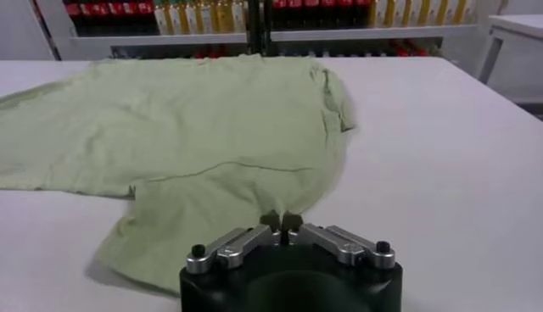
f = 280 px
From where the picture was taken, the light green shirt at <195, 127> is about 38.1 cm away.
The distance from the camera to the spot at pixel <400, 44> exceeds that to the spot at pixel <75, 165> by 111.5 cm.
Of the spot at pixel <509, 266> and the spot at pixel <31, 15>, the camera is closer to the spot at pixel <509, 266>.
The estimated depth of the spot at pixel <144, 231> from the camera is 22.4 cm.
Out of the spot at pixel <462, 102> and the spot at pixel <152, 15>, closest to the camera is the spot at pixel <462, 102>.
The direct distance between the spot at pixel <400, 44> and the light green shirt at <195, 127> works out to 139.7 cm.
